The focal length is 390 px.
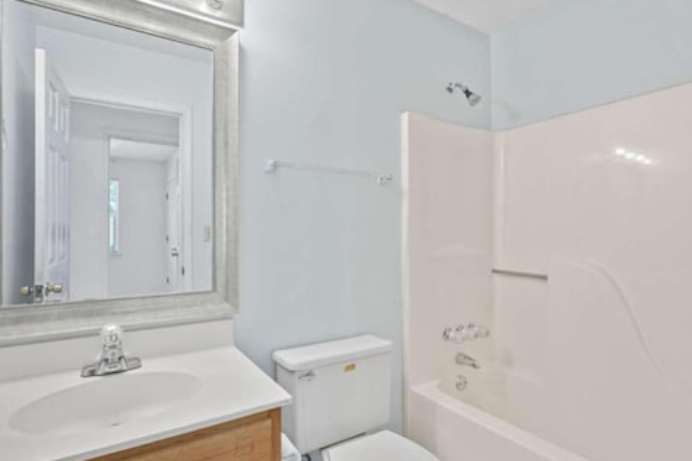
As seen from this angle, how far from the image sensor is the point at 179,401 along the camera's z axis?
1123 mm

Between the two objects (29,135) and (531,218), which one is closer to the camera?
(29,135)

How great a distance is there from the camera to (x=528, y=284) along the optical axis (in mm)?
2161

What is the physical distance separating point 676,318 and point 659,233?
36 centimetres

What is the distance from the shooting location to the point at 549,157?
208 centimetres

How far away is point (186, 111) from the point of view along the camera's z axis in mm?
1454

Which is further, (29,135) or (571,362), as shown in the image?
(571,362)

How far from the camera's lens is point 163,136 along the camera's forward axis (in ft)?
4.70

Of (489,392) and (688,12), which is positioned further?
(489,392)

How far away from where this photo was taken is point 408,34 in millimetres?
2060

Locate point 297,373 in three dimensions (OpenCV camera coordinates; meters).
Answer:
(-0.19, 0.55, 1.48)

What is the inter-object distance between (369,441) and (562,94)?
2.02 metres

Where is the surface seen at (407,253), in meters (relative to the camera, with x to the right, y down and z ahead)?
(0.31, 0.12, 1.97)

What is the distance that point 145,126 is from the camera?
1.41 meters

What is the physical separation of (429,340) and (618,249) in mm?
982

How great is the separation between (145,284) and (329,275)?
0.75 metres

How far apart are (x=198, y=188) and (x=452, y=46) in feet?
5.55

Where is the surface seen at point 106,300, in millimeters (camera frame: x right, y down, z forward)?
(-796, 233, 1286)

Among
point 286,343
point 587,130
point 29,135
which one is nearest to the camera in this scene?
point 29,135

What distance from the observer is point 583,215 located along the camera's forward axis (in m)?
1.92

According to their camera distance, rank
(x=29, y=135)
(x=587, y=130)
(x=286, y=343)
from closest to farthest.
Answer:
(x=29, y=135), (x=286, y=343), (x=587, y=130)

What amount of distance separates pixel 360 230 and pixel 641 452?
60.5 inches

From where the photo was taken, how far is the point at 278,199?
1622 mm
